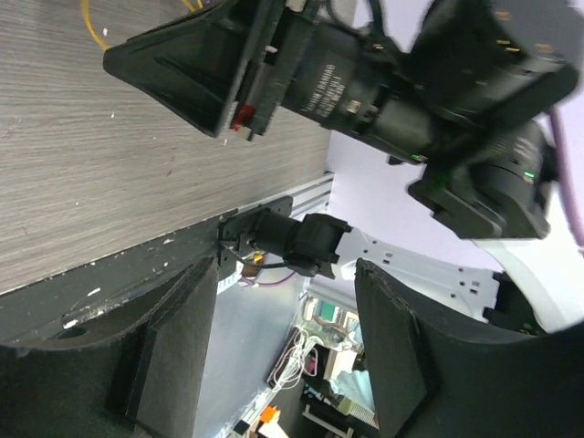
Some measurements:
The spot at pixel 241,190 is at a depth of 50 cm.
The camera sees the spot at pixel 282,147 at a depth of 57 cm.
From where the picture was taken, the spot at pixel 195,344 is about 11 cm away.
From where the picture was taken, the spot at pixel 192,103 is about 21 cm away.
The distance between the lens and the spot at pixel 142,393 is 7 cm.
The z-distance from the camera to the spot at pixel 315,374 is 151 cm.
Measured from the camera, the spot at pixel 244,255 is 55 cm away.
